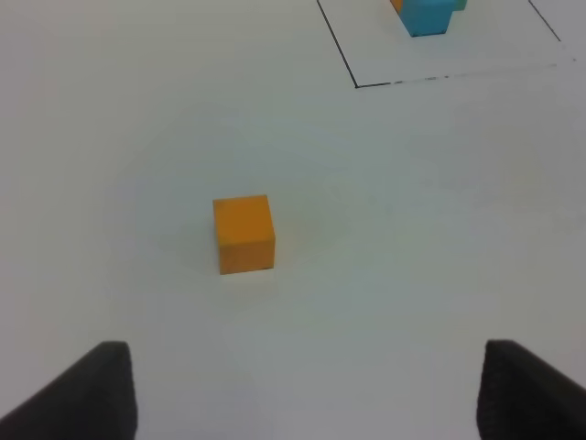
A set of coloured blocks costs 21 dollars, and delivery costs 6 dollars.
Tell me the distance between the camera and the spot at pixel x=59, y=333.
The spot at pixel x=59, y=333 sits about 14.3 inches away.
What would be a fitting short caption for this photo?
Orange block on a pale tabletop
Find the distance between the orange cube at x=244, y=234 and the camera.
The orange cube at x=244, y=234 sits about 14.8 inches away.
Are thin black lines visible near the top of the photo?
Yes, thin black lines can be seen near the top.
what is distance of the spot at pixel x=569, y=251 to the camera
Looks like 17.1 inches.
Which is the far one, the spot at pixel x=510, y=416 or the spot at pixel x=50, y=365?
Looks like the spot at pixel x=50, y=365.
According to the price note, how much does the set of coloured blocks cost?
The set of coloured blocks costs 21 dollars.
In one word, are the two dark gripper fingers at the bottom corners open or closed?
Open
